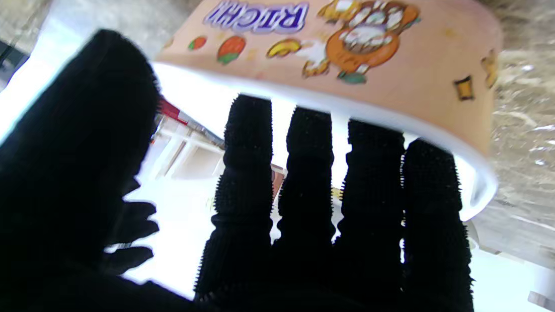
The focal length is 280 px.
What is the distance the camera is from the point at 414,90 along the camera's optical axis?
0.244 ft

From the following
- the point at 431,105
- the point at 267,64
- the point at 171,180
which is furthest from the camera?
the point at 171,180

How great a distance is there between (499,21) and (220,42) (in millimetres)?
98

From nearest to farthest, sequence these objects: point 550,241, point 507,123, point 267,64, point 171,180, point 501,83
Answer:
point 267,64 → point 501,83 → point 507,123 → point 550,241 → point 171,180

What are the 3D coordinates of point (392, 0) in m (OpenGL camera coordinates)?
(0.038, 0.051, -0.089)

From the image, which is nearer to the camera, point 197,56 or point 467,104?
point 467,104

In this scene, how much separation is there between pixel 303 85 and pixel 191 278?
82.5 centimetres

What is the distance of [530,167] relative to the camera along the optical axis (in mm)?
166

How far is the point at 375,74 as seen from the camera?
0.257 feet

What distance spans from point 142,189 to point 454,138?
1.082 metres

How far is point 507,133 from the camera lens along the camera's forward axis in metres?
0.145

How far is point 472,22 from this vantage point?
0.080 m

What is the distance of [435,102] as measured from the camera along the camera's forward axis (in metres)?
0.073

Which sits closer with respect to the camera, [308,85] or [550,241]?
[308,85]

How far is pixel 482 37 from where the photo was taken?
7.9 centimetres

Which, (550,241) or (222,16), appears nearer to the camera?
(222,16)

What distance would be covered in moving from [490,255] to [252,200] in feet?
2.115

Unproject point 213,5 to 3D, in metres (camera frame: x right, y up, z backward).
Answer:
(-0.030, 0.071, -0.130)

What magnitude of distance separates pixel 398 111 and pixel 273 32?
55mm

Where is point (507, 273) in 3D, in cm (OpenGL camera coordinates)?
(44.7, -22.7, -51.1)

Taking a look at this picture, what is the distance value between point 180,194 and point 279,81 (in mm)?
906

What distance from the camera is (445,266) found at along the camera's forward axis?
3.19 inches

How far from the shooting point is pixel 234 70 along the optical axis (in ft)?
0.322
